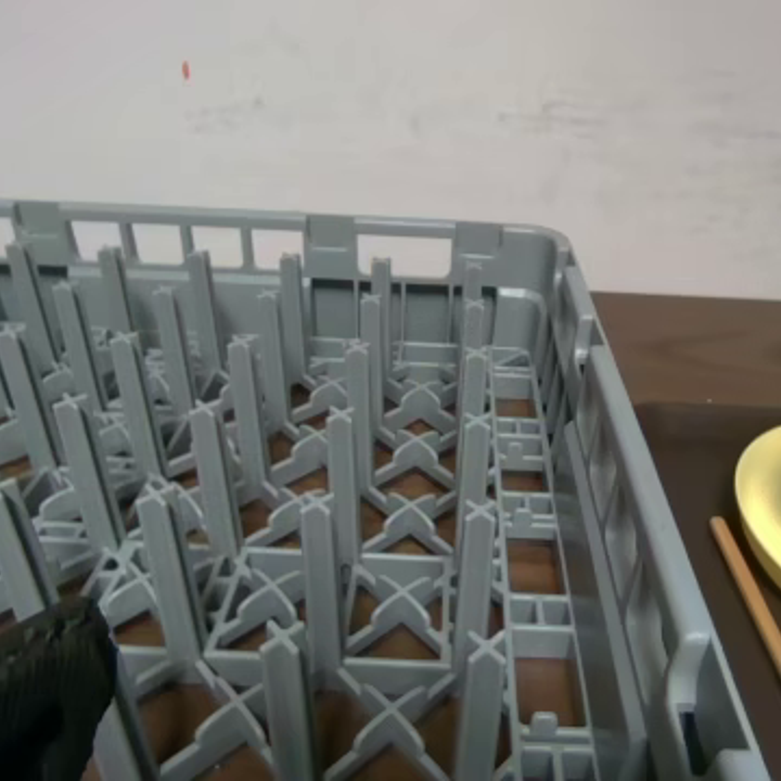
the chopstick horizontal side vs hand ... right
the chopstick forward separation from the gripper tips along the gripper's pointing direction ... 0.18 meters
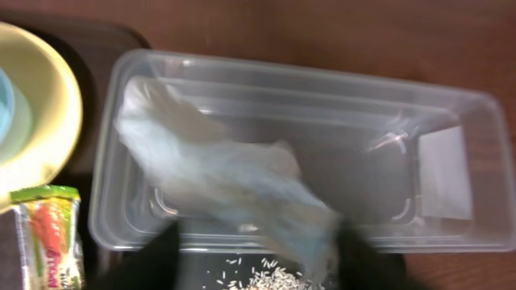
the yellow plate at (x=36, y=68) horizontal side vs hand ... left
the yellow plate forward separation from the gripper tips along the gripper's pointing direction ... 0.19 meters
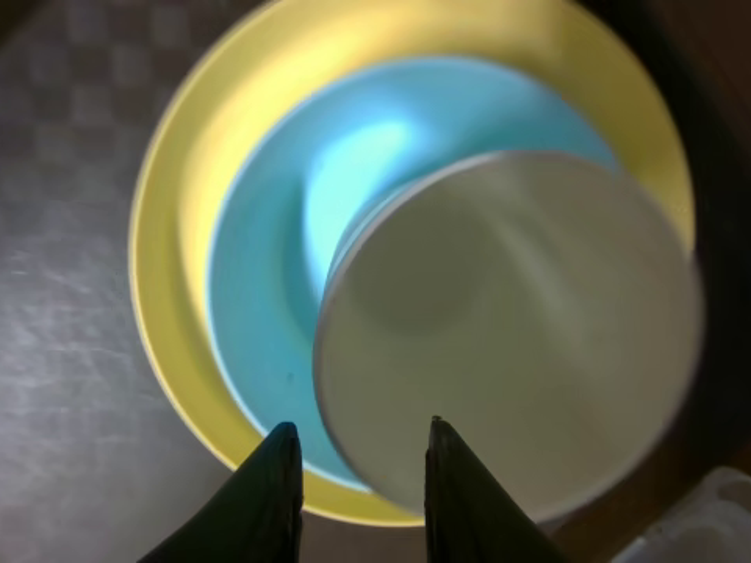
the yellow plate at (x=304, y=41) horizontal side vs hand ... left
the yellow plate forward separation from the gripper tips along the gripper's pointing direction ... 0.11 meters
